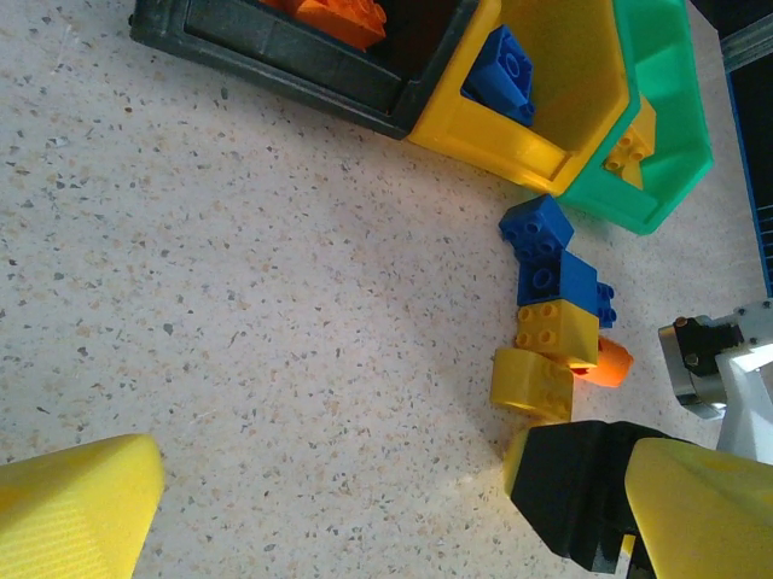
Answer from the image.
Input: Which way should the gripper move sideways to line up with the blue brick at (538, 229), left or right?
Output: right
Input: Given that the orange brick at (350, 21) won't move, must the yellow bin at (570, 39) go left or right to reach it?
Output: left
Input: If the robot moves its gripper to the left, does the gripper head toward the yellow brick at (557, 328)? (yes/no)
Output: no
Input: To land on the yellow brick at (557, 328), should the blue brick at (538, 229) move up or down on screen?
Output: down
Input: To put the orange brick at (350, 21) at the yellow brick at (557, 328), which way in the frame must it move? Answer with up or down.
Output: down
